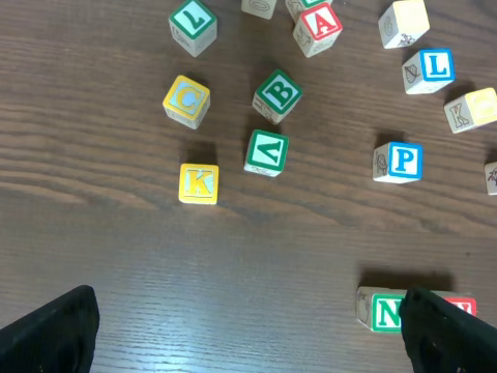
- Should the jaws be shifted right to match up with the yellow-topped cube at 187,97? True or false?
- False
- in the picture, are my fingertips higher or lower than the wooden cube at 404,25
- In the picture, the fingertips appear lower than the wooden cube at 404,25.
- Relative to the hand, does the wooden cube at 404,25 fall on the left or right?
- Confirmed: right.
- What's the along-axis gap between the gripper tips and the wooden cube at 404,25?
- 262 mm more.
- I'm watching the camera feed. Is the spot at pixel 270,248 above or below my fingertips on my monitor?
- In the image, the spot at pixel 270,248 is above the fingertips.
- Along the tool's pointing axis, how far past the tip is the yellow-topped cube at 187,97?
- Roughly 207 mm ahead of the tips.
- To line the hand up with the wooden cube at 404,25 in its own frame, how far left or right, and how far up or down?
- It's 141 mm right and 71 mm up.
